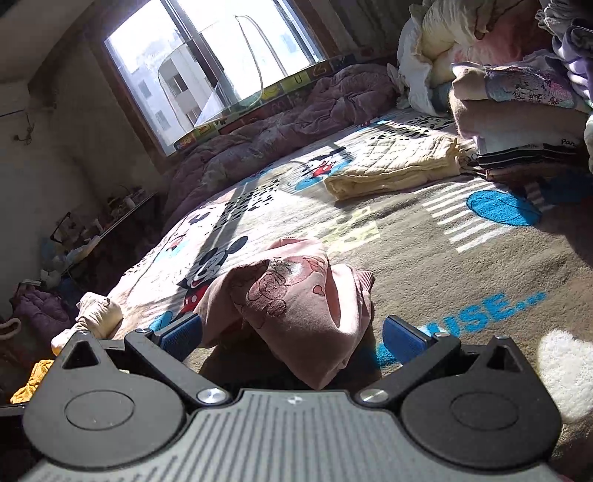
Question: What's the additional depth of point <274, 17> compared with point <521, 200>?
Answer: 107 centimetres

Question: From the camera, how far is point <92, 233>?
Answer: 160 centimetres

Question: Depth of point <181, 95> from the viewer?
Answer: 161 centimetres

Question: Less than 140 centimetres between the lens and point <438, 111>? Return a boolean.
Answer: True

Question: Point <364, 224> is how far from the camera?
Answer: 43 centimetres

